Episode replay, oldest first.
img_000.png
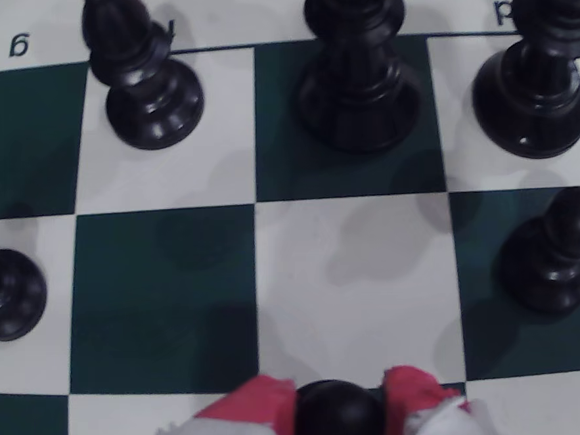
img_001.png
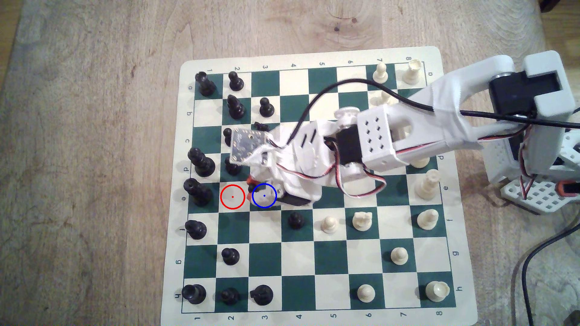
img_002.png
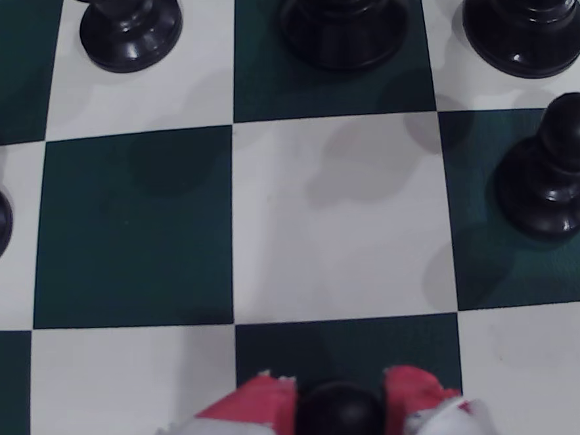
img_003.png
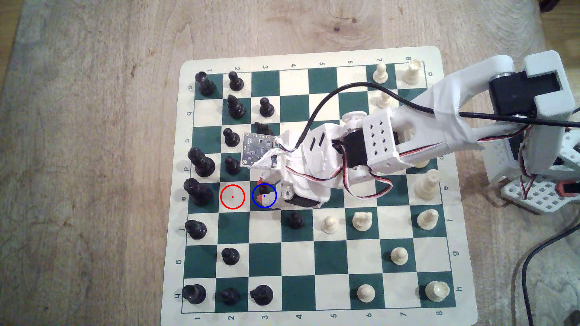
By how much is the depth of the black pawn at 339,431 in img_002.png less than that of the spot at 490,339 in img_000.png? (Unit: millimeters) 34 mm.
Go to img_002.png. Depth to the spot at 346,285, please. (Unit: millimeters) 134 mm.
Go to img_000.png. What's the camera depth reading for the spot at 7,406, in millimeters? 146 mm.
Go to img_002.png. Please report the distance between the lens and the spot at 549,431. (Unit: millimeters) 122 mm.
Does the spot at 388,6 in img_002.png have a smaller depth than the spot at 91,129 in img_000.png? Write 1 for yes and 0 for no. 1
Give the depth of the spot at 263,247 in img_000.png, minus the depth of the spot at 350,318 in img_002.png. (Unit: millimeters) 21 mm.
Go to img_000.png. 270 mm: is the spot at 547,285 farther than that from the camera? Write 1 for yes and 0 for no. 0
